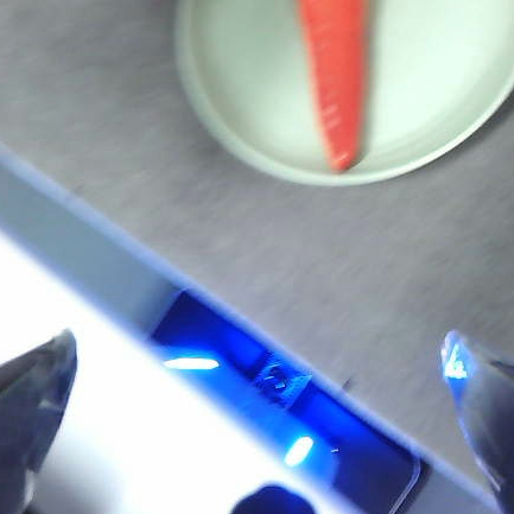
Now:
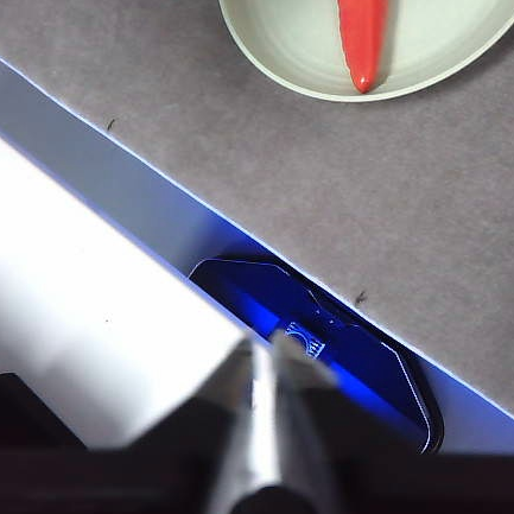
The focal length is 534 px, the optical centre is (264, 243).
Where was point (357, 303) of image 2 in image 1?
[346, 389]
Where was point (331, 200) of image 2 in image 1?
[313, 280]
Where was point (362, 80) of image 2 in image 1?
[343, 155]
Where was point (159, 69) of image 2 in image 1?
[126, 134]
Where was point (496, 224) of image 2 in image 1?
[488, 311]
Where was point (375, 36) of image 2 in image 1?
[356, 111]
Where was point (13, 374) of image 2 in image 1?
out of view
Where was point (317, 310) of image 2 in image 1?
hidden
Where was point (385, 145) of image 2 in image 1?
[368, 223]
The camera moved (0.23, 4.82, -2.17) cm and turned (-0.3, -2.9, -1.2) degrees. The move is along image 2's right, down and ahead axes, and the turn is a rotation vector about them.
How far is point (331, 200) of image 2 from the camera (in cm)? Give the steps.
Same point in image 1: (313, 280)
Lens distortion: small
Without the rotation = (313, 280) rotated by (0.3, 2.9, 1.2) degrees = (340, 279)
Disparity in y = 279 - 200 = 79 px
Pixels from centre = 279 - 243 = 36 px
Depth = (focal length × move down - pixels from centre × move ahead) / disparity = (534 × 4.82 - 36 × (-2.17)) / 79 = (2573.88 - (-78.12)) / 79 = 2652 / 79 = 33.6 cm
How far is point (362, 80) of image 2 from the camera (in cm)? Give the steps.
Same point in image 1: (343, 155)
Lens distortion: small
Without the rotation = (343, 155) rotated by (0.3, 2.9, 1.2) degrees = (373, 153)
Disparity in y = 153 - 80 = 73 px
Pixels from centre = 153 - 243 = -90 px
Depth = (focal length × move down - pixels from centre × move ahead) / disparity = (534 × 4.82 - (-90) × (-2.17)) / 73 = (2573.88 - 195.3) / 73 = 2378.58 / 73 = 32.6 cm
